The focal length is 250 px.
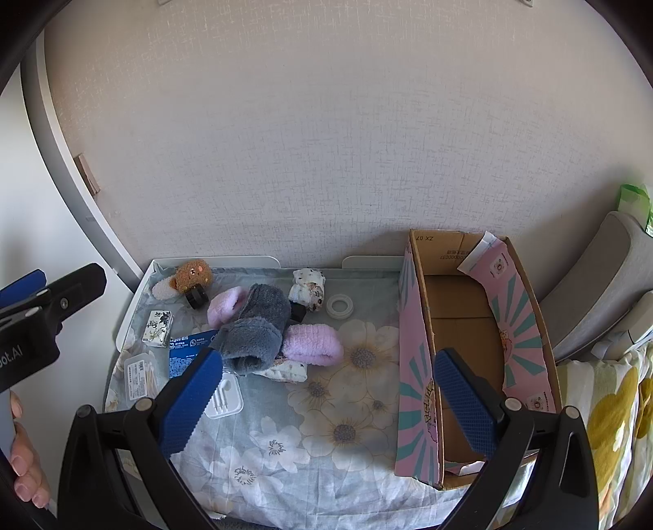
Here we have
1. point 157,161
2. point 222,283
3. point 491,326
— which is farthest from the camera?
point 222,283

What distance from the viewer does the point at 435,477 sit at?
0.139m

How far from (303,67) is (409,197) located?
0.202m

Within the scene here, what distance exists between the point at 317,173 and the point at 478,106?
0.214 m

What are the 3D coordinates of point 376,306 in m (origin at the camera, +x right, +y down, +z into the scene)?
(0.077, 0.044, 0.365)

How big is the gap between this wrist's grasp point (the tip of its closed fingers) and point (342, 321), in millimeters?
226

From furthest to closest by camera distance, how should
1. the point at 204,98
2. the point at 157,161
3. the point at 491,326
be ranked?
the point at 491,326, the point at 157,161, the point at 204,98

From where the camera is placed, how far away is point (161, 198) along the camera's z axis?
0.999 ft

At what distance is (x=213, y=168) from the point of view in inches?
10.81

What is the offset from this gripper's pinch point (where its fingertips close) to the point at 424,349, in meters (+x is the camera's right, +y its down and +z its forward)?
(0.097, 0.035, 0.098)

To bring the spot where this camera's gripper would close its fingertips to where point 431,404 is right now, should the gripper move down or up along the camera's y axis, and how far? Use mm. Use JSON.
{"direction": "down", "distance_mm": 75}

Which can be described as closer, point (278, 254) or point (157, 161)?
point (157, 161)

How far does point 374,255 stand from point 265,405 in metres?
0.268

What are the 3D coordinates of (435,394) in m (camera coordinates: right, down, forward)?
(0.094, 0.100, 0.183)

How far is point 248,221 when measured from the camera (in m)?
0.344

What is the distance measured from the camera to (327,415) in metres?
0.273

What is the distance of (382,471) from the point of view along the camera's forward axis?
0.225 metres

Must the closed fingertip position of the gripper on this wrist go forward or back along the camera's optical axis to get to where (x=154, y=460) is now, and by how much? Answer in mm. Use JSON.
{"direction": "back", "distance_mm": 90}

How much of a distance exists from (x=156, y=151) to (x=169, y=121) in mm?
51

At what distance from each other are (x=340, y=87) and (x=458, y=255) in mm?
287

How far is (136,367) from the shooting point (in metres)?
0.305

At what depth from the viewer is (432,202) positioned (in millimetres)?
297

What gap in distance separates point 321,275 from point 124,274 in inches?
15.64

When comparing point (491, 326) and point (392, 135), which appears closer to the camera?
point (392, 135)

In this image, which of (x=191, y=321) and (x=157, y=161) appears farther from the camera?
(x=191, y=321)

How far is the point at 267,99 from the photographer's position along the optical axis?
211 millimetres

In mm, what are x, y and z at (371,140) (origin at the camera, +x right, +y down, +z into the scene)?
(52, -152, 246)
